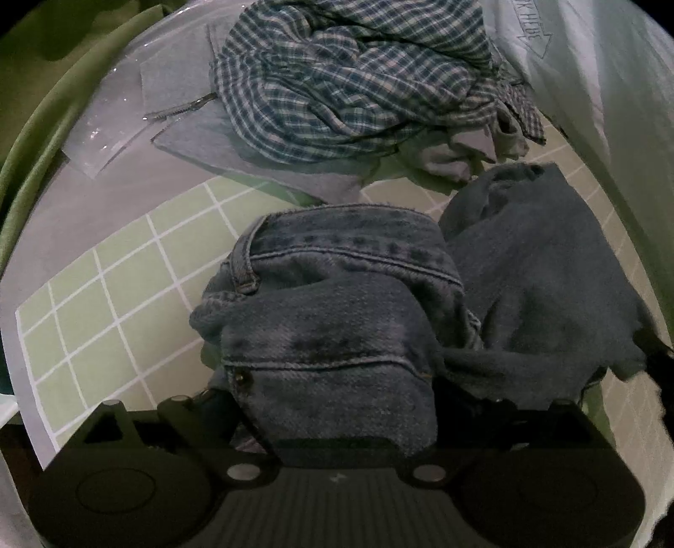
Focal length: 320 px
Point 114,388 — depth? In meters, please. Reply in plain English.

From where the picture was taken, point 114,388 is about 0.146 m away.

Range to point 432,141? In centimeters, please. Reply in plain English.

In camera coordinates, point 432,141 has a depth of 20.6 cm.

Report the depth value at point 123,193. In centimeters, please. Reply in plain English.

The z-distance from the camera to point 123,193 is 18.4 cm.

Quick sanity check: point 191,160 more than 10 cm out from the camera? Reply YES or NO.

YES

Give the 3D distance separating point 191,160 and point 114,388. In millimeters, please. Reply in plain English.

The Euclidean distance from point 191,160 to point 114,388 measures 169 mm.

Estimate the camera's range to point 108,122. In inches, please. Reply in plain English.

Along the camera's viewing axis, point 108,122 is 7.5 in out.

